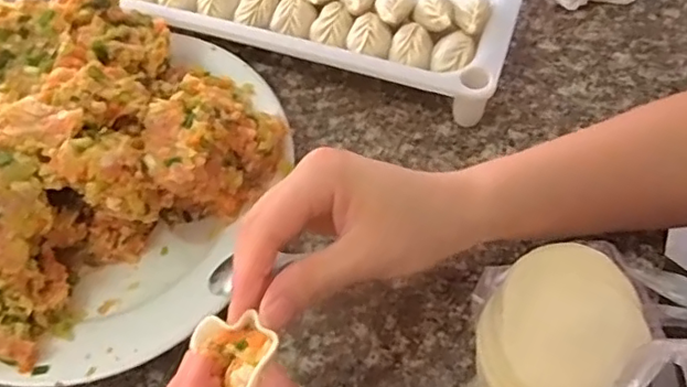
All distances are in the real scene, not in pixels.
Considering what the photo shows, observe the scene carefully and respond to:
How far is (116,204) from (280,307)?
124mm

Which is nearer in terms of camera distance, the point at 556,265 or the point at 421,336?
the point at 556,265

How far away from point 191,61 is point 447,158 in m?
0.200

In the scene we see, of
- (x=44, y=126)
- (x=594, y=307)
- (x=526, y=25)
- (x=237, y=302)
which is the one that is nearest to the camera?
(x=237, y=302)

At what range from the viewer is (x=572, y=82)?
0.446 m

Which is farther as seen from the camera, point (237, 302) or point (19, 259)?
point (19, 259)

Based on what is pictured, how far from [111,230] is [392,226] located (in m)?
0.187

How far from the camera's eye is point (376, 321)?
371mm

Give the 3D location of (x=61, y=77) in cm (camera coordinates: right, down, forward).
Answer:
(-16.1, -6.7, 35.8)

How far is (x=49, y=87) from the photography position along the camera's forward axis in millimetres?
351

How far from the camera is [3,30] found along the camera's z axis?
1.263 ft

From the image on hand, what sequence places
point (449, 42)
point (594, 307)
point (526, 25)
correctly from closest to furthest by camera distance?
point (594, 307), point (449, 42), point (526, 25)

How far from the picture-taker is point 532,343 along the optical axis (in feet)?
0.957

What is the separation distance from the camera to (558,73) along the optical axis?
17.68 inches

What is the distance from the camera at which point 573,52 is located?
1.504 feet

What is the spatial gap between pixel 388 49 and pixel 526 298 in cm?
19.9

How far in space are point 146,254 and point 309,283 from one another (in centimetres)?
15.9

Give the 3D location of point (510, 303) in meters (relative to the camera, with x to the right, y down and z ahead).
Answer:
(0.079, 0.051, 0.298)

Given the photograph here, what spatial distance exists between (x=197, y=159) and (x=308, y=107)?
12.6 centimetres

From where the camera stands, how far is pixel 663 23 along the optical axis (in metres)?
0.465

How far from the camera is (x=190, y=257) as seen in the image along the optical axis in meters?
0.390

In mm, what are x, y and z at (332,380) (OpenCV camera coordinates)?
(-6, 103, 357)

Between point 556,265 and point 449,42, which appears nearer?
point 556,265
